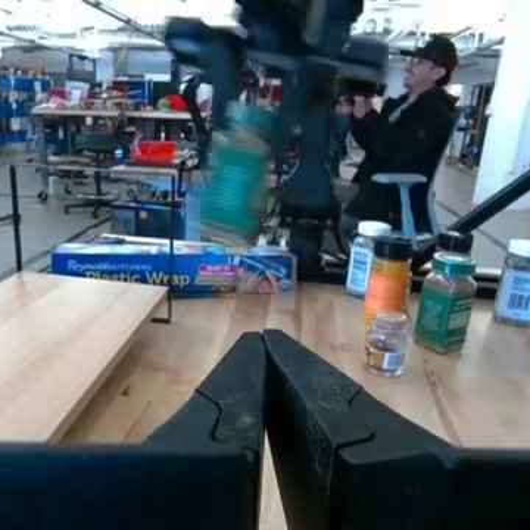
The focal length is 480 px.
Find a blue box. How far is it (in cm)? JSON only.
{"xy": [121, 258], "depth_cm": 66.6}
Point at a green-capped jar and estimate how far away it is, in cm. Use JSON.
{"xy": [449, 289], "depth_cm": 52.5}
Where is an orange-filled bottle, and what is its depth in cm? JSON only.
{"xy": [390, 274], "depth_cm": 57.8}
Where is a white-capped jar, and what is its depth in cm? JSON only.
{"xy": [354, 287], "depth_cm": 69.9}
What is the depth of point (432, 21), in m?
3.75
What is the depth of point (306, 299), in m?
0.68
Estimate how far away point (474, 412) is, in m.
0.43
